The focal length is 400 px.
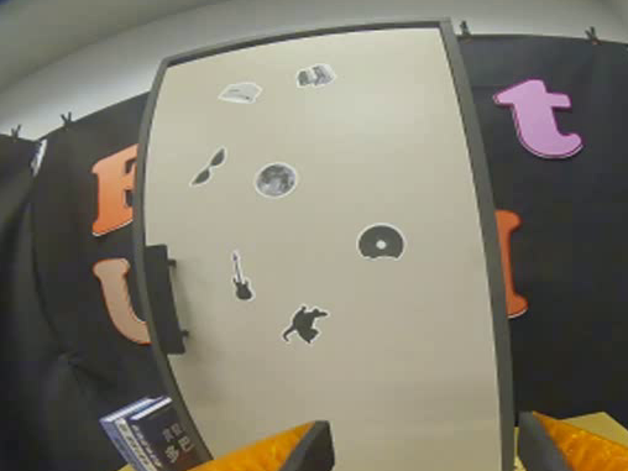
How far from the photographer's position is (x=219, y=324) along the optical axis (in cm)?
42.3

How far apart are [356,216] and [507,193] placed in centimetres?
67.3

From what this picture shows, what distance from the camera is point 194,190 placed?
445 mm

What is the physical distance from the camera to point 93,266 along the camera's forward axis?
1.136 meters

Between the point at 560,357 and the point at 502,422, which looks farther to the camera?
the point at 560,357

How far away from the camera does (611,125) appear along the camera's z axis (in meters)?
0.879

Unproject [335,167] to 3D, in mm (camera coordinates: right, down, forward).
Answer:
(20, -82, 421)

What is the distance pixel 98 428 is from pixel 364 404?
3.597ft

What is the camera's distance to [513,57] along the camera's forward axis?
988 millimetres

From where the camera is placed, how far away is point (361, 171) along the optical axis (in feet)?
1.365

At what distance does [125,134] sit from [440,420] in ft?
4.300

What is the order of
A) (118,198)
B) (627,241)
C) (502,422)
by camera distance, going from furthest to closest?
(118,198) > (627,241) > (502,422)

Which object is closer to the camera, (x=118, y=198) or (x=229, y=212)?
(x=229, y=212)

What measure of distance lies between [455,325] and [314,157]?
248 mm

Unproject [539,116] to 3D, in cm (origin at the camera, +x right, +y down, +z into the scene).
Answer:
(57.7, -39.4, 93.3)

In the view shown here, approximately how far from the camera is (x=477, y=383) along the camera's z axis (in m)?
0.360

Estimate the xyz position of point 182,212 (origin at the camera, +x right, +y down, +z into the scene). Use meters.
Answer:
(-0.151, -0.033, 0.444)

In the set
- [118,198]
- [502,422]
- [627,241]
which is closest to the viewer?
[502,422]

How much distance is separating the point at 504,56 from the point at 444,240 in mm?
957

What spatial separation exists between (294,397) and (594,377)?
0.860 m

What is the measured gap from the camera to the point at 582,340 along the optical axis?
821mm

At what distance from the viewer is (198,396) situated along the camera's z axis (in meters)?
0.425

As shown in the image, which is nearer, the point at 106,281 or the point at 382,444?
the point at 382,444
